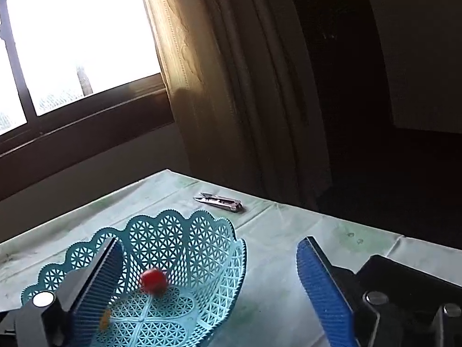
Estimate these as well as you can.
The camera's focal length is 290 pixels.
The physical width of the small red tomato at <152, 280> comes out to 3 centimeters.
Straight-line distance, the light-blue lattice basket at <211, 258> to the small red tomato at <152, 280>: 6 centimeters.
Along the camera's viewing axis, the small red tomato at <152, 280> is 26 centimeters out.
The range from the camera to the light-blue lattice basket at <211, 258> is 25 centimeters.
